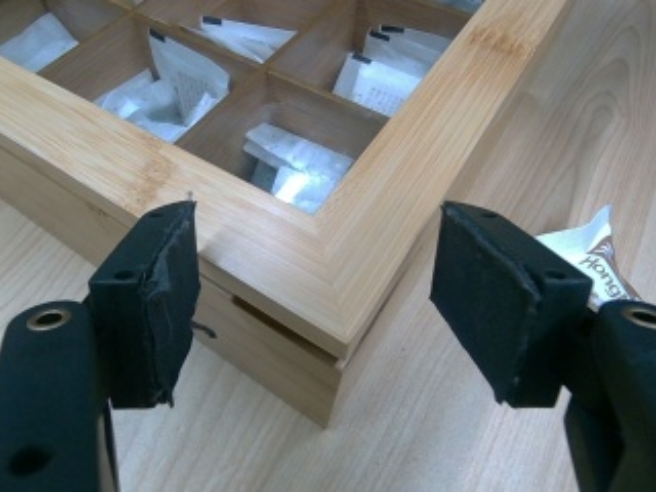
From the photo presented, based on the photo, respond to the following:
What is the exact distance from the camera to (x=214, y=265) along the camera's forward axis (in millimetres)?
96

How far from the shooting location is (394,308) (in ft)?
0.628

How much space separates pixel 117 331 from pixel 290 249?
0.046m

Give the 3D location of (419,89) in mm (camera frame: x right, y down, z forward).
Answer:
(27, -48, 138)

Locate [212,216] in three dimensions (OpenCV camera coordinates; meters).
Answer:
(-0.028, -0.007, 0.104)

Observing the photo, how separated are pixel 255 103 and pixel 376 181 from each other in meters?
0.070

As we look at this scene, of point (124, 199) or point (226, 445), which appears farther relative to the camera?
point (226, 445)

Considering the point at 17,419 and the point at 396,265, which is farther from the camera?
the point at 396,265

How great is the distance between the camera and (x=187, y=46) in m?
0.170

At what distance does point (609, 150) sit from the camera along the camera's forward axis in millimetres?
253

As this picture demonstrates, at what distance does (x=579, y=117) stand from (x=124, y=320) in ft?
0.906

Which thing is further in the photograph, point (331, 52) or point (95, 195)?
point (331, 52)

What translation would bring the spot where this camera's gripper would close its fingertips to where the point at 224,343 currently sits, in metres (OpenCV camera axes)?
(-0.037, 0.029, 0.045)

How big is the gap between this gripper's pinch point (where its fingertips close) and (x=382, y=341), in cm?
8.4

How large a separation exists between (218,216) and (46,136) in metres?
0.066

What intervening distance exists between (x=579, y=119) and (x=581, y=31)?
0.090m

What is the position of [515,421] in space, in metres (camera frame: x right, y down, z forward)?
(0.070, 0.066, 0.174)

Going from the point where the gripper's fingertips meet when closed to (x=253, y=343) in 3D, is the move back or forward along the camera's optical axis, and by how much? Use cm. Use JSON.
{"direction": "forward", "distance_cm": 2.4}

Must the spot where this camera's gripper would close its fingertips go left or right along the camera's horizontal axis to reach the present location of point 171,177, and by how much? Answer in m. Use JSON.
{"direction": "left", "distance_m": 0.041}

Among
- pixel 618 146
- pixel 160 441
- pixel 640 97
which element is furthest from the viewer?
pixel 640 97

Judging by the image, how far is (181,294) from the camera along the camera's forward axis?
0.285 ft

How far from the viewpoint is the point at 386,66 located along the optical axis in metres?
0.199

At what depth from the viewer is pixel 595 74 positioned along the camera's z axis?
0.945 ft

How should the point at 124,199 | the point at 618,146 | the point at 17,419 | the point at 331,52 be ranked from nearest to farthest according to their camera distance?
the point at 17,419 < the point at 124,199 < the point at 331,52 < the point at 618,146

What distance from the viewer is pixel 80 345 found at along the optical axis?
62 mm

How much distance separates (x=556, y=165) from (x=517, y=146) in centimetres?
2.2

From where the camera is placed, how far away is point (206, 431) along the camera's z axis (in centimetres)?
16.3
